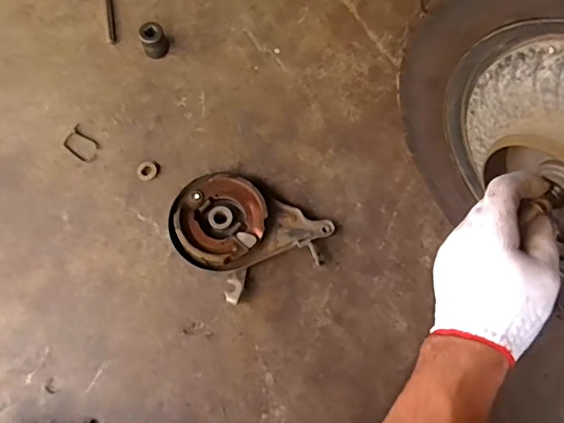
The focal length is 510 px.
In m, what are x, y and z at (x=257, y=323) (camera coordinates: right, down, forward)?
(-0.028, 0.128, 0.578)

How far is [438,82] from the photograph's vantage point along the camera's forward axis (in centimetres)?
47.5

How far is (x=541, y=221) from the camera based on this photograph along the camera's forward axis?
0.39 metres

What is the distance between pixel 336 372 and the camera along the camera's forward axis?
563mm

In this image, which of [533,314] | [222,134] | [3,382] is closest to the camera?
[533,314]

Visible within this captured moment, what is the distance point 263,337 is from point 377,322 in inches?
5.19

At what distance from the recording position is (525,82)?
0.39 meters

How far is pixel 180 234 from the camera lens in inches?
22.83

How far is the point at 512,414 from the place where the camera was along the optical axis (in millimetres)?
555

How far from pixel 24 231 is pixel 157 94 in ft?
0.78

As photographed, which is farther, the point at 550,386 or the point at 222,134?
the point at 222,134

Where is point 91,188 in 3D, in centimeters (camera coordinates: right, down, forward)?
(-23.6, -2.8, 62.9)

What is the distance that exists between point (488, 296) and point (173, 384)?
0.36 meters

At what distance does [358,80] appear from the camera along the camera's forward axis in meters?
0.68

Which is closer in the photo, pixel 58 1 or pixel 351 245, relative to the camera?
pixel 351 245

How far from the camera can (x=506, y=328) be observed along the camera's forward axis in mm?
345

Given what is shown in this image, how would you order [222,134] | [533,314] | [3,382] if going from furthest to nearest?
[222,134], [3,382], [533,314]

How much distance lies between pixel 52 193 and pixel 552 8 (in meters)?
0.56

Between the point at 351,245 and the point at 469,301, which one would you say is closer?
the point at 469,301

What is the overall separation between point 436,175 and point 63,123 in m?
0.47

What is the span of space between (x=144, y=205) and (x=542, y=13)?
462 millimetres

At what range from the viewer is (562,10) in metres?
0.33

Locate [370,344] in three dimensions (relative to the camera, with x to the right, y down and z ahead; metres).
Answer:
(0.100, 0.151, 0.574)
